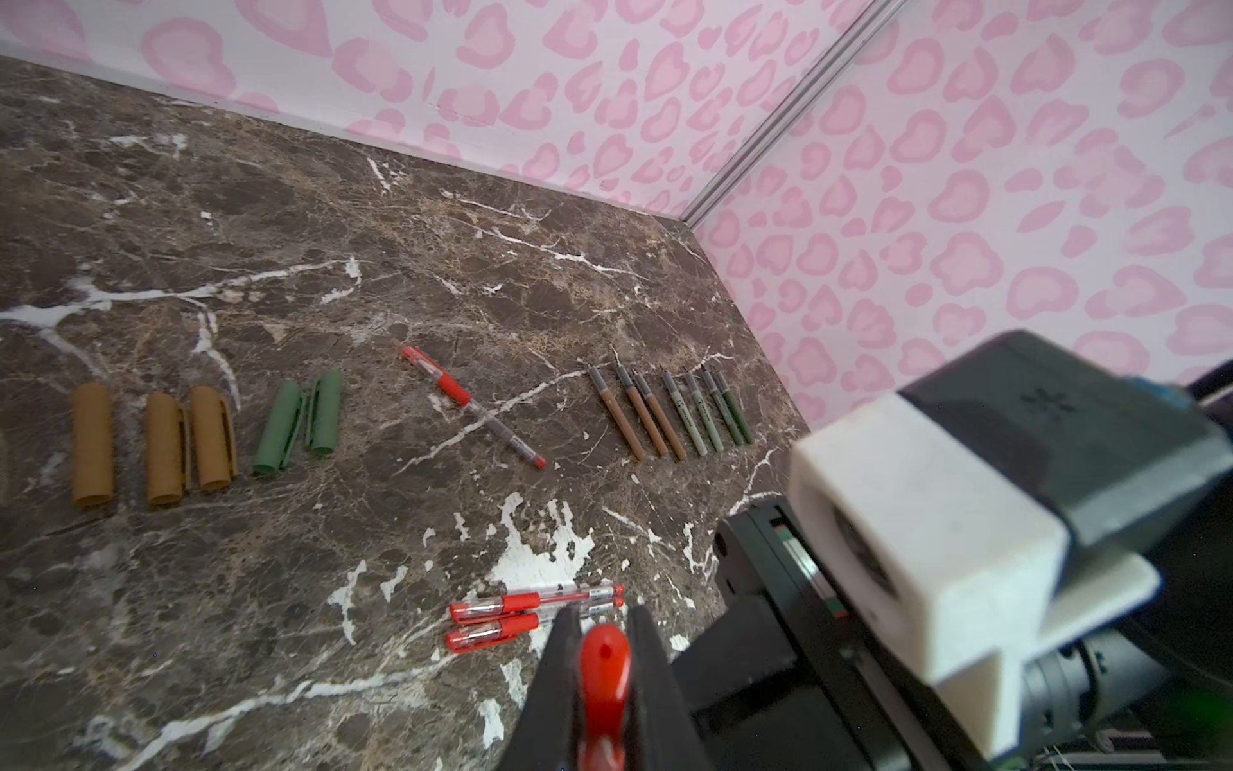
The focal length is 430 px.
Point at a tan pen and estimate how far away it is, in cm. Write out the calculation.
Position in the image: (597, 378)
Edges: (590, 366), (643, 460)
Size in the image = √((643 − 590)² + (460 − 366)²) = 108 px
Actual size ≈ 11.3 cm
Depth = focal length × actual size / size in the image = 430 × 11.3 / 108 = 45.0 cm
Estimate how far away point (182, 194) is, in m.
0.314
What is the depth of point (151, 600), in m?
0.212
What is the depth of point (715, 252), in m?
0.930
